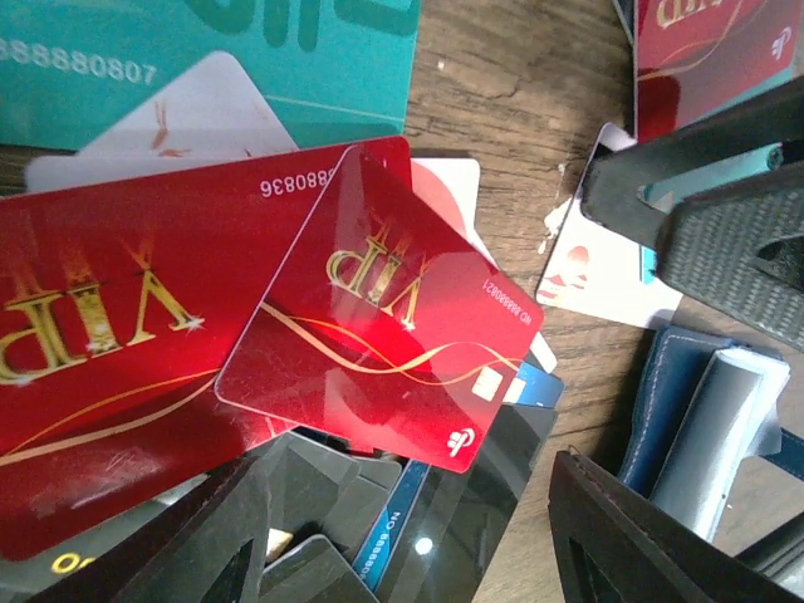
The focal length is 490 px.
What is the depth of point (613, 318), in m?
0.172
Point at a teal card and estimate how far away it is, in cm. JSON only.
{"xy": [328, 62], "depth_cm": 8.9}
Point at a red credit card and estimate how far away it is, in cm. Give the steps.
Pixel: (390, 338)
Edge pixels: (341, 435), (455, 231)
Size in pixels = sqrt((455 - 341)**2 + (435 - 231)**2) = 234 px
True size ~ 5.4 cm
Distance from the camera = focal length * true size / size in pixels = 490 * 5.4 / 234 = 11.3 cm
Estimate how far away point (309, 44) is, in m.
0.086
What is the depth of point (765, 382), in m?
0.201
